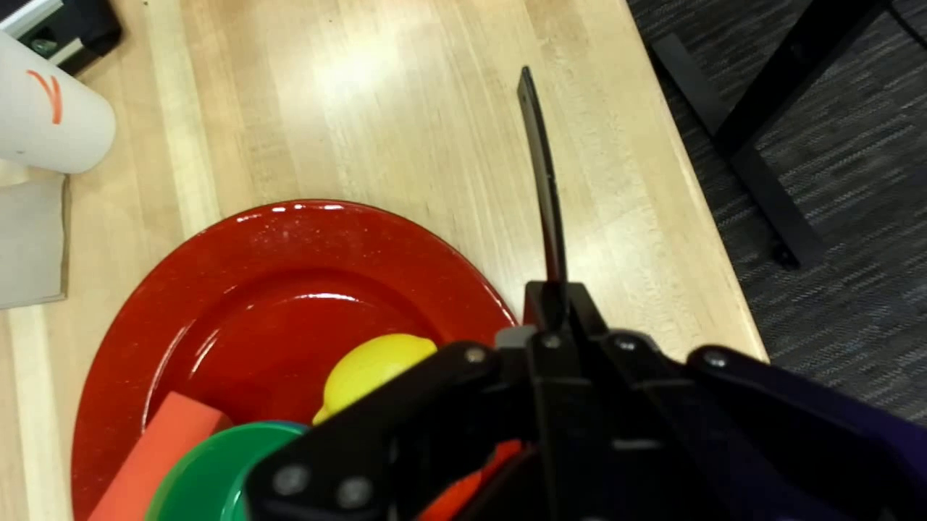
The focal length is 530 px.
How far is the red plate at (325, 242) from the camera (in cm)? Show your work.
Real size: about 22.1 cm
Edges: (80, 405), (445, 241)
Apparent size = sqrt((445 - 80)^2 + (405 - 241)^2) = 400 px
Depth = focal length * real size / apparent size = 530 * 22.1 / 400 = 29.3 cm
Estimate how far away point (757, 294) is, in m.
1.276
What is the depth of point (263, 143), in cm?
32.7
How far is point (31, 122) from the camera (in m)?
0.292
